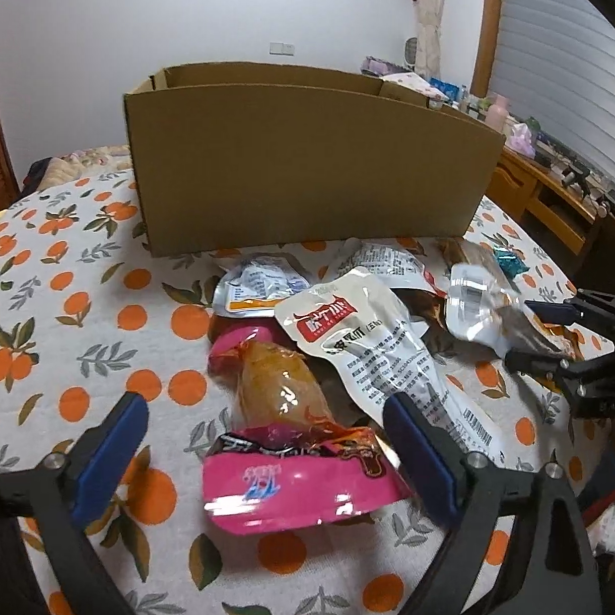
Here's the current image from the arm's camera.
Which way, right or left, should you tell someone standing in front of the camera and facing it to turn so the orange-print cloth at [33, 327] is straight ahead?
right
Tapping the orange-print cloth at [33, 327] on its right edge sends it which way, toward the centre or away from the centre of the image?
away from the centre
